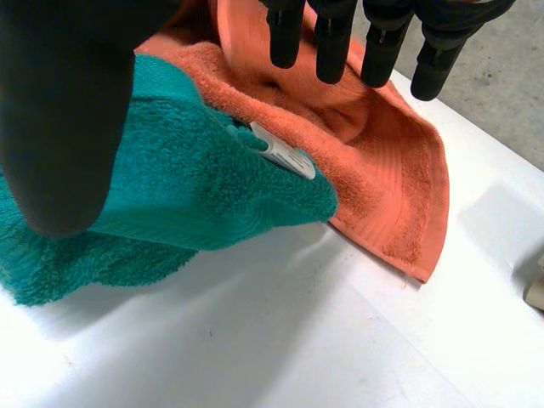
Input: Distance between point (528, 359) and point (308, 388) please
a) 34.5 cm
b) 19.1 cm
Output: b
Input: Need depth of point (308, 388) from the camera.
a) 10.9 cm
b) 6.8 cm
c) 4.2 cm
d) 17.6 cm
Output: d
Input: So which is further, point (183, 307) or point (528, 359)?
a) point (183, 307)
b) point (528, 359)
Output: b
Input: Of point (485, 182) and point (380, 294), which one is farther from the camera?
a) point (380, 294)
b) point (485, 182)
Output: b
